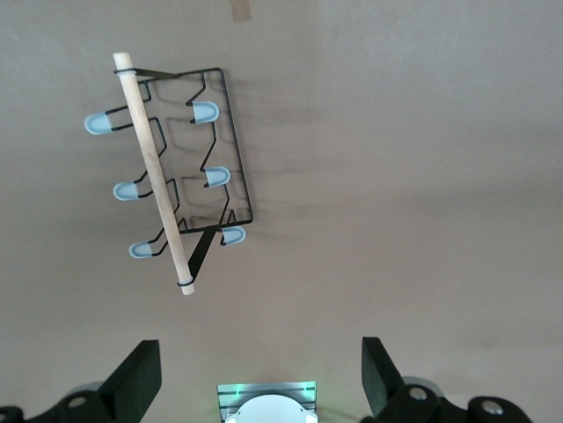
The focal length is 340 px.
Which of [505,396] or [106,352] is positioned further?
[505,396]

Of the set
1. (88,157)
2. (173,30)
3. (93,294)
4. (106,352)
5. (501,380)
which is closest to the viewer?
(173,30)

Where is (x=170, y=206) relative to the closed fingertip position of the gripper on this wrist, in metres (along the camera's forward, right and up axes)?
(0.191, -0.108, 0.071)

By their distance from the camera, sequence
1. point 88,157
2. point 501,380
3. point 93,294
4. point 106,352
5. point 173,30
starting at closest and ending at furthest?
point 173,30, point 88,157, point 93,294, point 106,352, point 501,380

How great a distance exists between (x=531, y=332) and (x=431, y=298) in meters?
0.221

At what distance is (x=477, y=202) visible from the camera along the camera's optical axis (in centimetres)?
54.2

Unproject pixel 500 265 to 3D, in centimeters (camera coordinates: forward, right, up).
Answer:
(58.4, 37.5, -8.7)

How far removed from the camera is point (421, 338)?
63.6 centimetres

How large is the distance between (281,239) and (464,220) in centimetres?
30.1

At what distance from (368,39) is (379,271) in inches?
14.17

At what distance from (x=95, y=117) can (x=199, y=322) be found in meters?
0.398

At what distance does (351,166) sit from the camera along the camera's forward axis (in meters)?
0.516

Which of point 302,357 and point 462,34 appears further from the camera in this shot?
point 302,357

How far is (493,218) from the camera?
21.77 inches

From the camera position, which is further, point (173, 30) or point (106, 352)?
point (106, 352)

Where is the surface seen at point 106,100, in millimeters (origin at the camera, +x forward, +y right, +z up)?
(474, -248, 160)

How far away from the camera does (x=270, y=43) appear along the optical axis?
0.454m

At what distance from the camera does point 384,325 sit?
62.3 cm

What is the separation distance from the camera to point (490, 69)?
1.548 feet

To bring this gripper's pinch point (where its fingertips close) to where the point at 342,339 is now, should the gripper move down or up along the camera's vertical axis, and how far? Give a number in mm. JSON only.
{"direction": "down", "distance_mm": 168}

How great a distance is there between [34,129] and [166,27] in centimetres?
24.2

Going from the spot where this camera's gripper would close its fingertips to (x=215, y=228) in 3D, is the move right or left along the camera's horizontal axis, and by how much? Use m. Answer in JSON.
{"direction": "left", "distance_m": 0.096}

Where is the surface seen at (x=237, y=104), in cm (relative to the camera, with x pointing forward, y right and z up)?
(48.0, -6.5, 15.6)

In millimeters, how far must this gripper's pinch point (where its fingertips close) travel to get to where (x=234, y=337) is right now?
493

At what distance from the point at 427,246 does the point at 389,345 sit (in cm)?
21.0

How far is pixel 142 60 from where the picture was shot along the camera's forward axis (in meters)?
0.457

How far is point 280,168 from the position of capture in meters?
0.515
